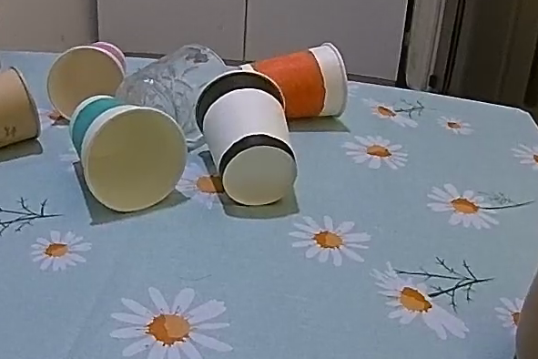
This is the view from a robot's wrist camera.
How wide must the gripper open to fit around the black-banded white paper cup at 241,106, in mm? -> About 58 mm.
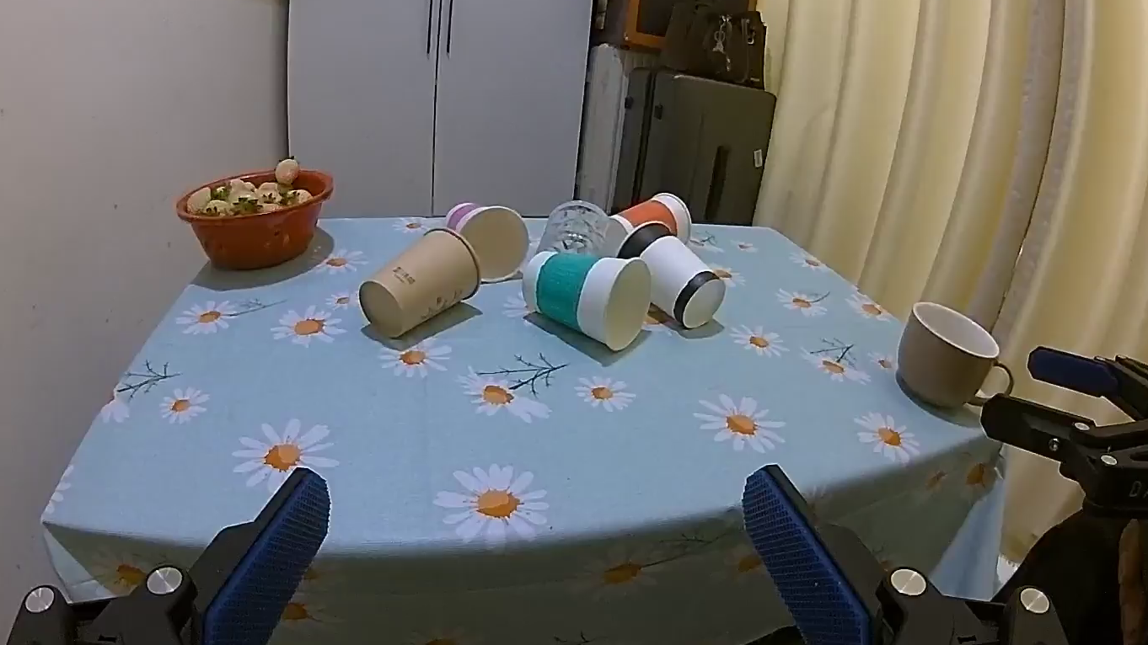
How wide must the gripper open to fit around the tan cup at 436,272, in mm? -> About 57 mm.
